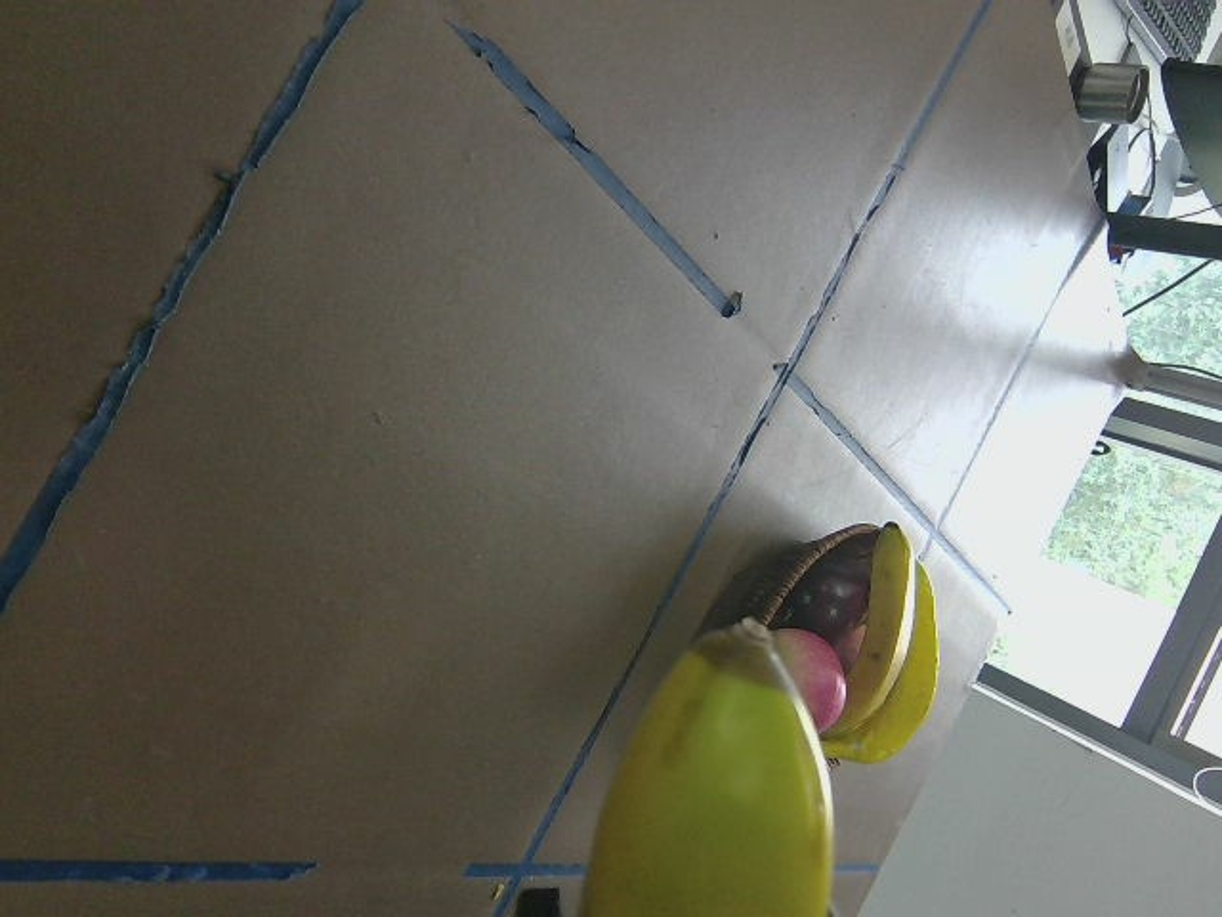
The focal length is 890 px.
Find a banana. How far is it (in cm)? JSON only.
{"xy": [715, 822], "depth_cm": 12.7}
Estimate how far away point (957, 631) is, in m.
1.111
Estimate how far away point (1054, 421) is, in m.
1.106
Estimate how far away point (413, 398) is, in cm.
42.1
